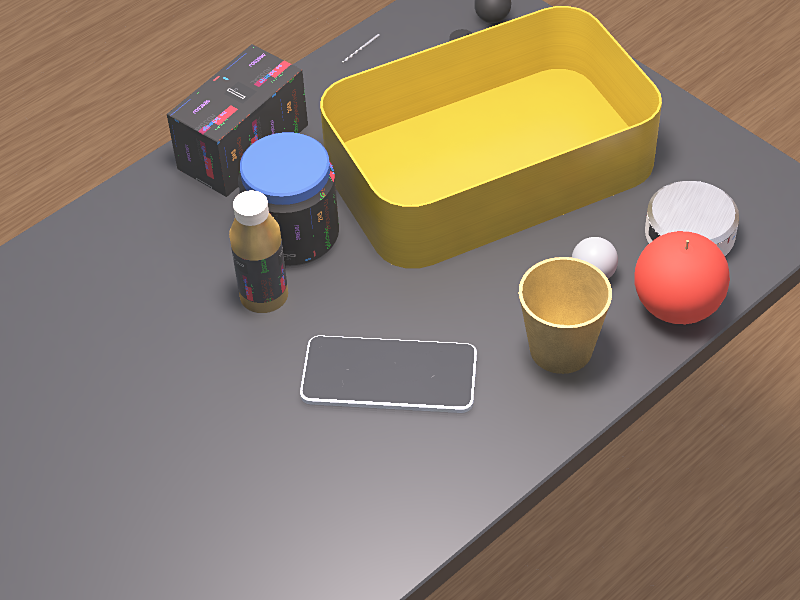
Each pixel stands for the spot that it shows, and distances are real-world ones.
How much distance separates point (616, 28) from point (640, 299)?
4.969 ft

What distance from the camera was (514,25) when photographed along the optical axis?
1594 millimetres

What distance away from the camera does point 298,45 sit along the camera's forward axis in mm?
2848

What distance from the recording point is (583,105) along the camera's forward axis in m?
1.626

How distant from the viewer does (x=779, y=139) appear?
265.7 cm

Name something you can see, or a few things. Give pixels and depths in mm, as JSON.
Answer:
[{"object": "ball", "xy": [597, 254], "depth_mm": 1445}, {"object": "phone", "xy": [389, 374], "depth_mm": 1405}]

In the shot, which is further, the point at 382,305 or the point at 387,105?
the point at 387,105

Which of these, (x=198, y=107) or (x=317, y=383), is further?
(x=198, y=107)

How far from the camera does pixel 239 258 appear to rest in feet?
4.640

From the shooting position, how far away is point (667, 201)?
58.75 inches

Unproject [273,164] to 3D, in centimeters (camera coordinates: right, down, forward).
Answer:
(-11.6, -12.4, 145.1)

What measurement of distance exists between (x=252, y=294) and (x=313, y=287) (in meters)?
0.066

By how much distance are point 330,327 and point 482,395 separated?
0.158 m

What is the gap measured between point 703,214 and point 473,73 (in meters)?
0.291

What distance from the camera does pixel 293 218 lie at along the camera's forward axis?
144.6cm

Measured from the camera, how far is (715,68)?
2775 mm

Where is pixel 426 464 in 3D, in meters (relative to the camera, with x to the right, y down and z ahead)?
(0.023, 0.140, 1.353)

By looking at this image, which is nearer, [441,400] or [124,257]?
[441,400]
